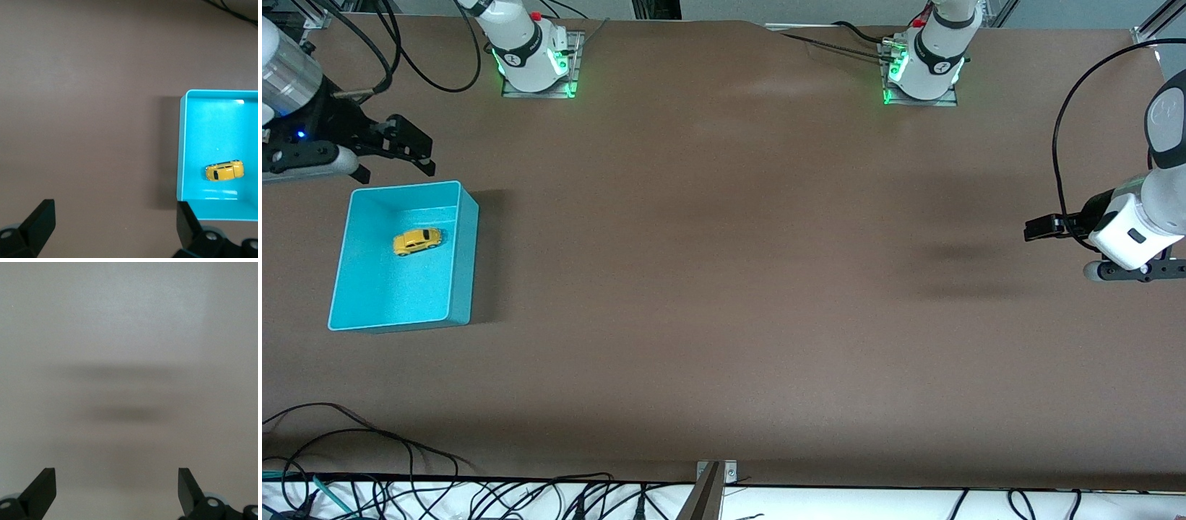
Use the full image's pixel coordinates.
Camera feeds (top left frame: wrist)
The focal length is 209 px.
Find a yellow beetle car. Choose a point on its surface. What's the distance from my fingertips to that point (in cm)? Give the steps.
Where the fingertips would meet: at (117, 205), depth ≈ 16.4 cm
Yellow beetle car: at (224, 171), depth ≈ 56.7 cm
Forward = object depth − fingertip depth = 56.7 − 16.4 = 40.3 cm
Right of the fingertips ≈ 26.6 cm
Down from the fingertips ≈ 5.4 cm
Total distance = √(forward² + right² + down²) = √(40.3² + 26.6² + 5.4²) = 48.6 cm
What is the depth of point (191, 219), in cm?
12.1
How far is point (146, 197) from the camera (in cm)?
61.6
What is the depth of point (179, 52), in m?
0.578
